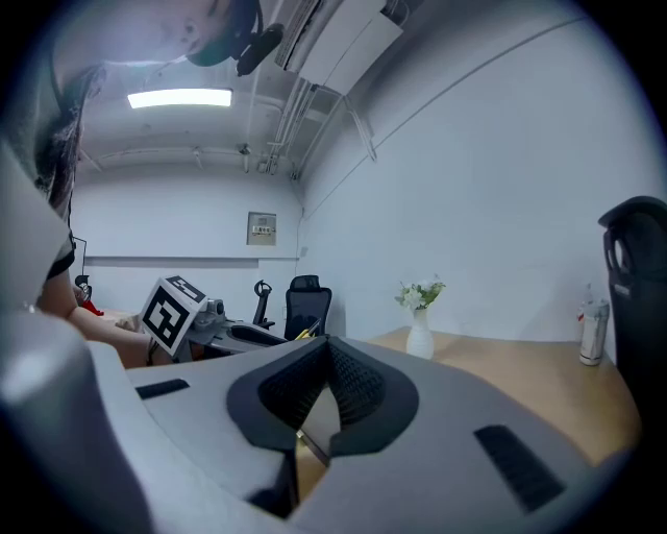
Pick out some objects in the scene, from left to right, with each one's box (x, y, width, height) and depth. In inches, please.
- black office chair: [252, 280, 23, 50], 63.9 in
- black office chair: [285, 275, 47, 65], 61.7 in
- white flower bouquet: [395, 274, 51, 38], 18.4 in
- white flower vase: [406, 309, 28, 50], 18.7 in

